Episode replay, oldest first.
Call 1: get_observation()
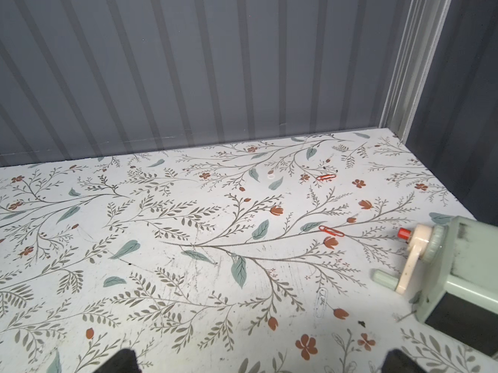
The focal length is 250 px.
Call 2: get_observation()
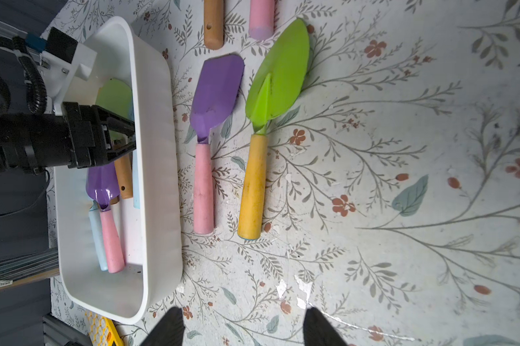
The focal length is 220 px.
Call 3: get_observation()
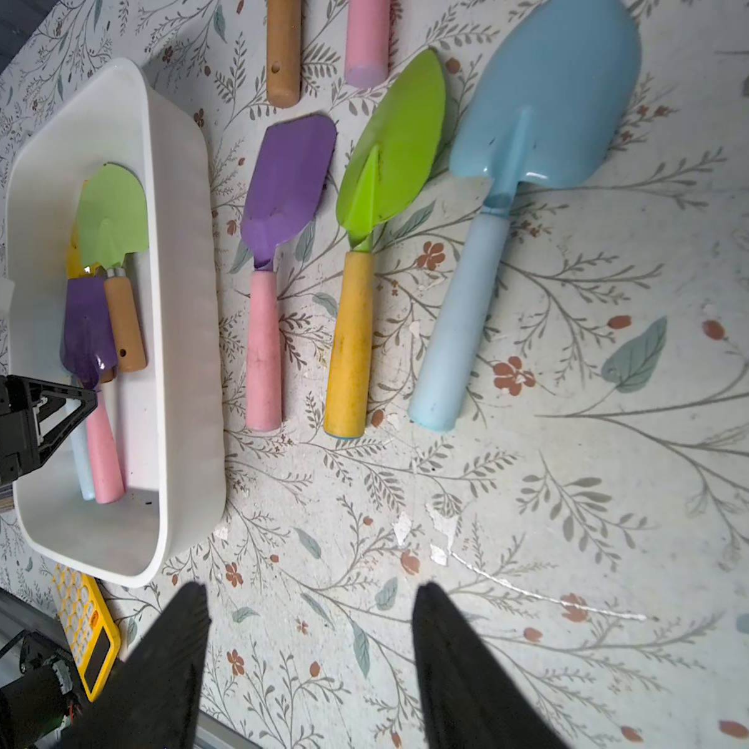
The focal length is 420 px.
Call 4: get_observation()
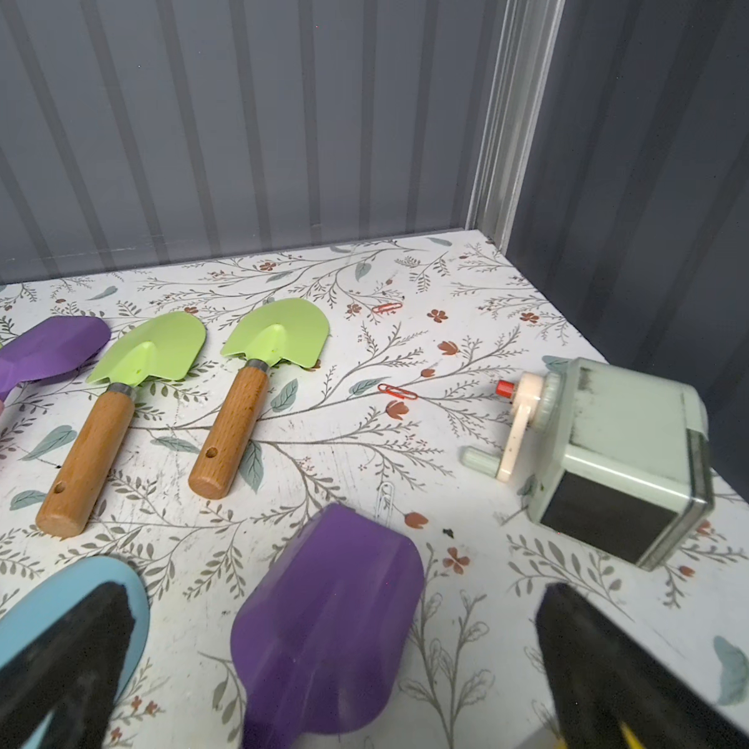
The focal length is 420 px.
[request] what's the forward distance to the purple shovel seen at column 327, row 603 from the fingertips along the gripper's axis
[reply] Around 5.1 cm
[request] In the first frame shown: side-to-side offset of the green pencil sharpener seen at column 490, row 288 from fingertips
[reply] 14.3 cm to the right
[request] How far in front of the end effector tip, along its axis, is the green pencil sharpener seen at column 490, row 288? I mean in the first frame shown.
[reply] Around 6.3 cm
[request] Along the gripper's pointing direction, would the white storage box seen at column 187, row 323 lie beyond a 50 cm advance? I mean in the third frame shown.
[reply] No
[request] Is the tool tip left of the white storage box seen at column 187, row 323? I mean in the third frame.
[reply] No
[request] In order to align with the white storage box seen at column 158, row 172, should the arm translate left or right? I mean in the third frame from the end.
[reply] Left
